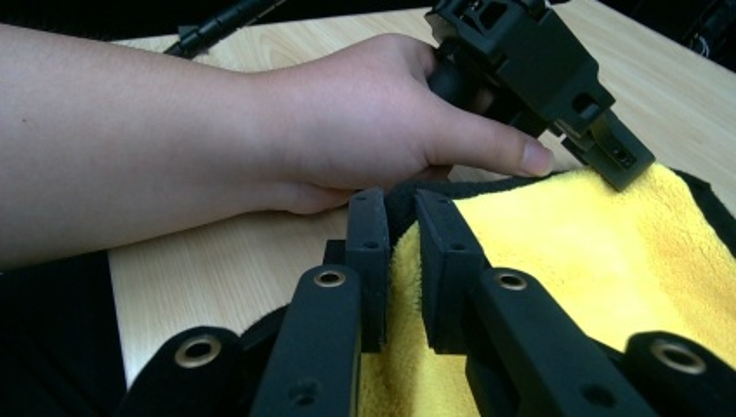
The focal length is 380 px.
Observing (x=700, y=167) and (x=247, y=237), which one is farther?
(x=700, y=167)

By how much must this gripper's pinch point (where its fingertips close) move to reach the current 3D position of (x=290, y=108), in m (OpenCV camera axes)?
(-0.040, -0.047, 0.039)

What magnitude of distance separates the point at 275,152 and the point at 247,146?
0.011 metres

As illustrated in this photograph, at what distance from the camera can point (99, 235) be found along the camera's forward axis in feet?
0.534

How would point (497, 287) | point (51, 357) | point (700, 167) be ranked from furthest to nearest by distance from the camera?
point (700, 167) → point (51, 357) → point (497, 287)

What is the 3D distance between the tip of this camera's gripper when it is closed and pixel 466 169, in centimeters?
13.7

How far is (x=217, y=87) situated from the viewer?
0.154m

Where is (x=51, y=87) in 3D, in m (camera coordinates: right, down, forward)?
(-0.115, -0.044, 0.137)

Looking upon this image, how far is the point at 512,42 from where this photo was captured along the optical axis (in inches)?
5.58

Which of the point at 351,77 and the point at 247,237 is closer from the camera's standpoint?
the point at 351,77

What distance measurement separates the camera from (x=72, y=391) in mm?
152

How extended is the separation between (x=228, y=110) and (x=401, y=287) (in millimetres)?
104

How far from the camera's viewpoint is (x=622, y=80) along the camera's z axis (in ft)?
1.203

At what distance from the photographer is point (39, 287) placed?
0.174 m

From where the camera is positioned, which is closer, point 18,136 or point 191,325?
point 18,136

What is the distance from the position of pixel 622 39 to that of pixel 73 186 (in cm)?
53.6

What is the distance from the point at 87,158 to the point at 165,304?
0.069m

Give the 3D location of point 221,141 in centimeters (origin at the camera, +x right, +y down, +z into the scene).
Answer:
(-6.0, -2.7, 15.3)

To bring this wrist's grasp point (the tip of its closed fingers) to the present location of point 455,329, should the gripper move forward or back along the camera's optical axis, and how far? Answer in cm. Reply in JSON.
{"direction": "back", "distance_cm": 3.1}

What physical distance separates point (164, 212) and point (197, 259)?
31 millimetres

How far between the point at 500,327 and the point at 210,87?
0.143 meters

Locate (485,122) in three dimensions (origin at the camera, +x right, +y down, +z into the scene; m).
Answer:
(0.051, -0.037, 0.163)

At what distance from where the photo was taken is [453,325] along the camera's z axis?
0.081 m

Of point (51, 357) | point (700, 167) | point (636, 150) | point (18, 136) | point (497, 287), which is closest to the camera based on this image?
point (497, 287)

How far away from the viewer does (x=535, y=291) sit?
2.68 inches

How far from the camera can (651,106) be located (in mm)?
341

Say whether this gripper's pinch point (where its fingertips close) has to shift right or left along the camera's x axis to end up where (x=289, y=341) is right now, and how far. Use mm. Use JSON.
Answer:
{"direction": "left", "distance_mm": 20}
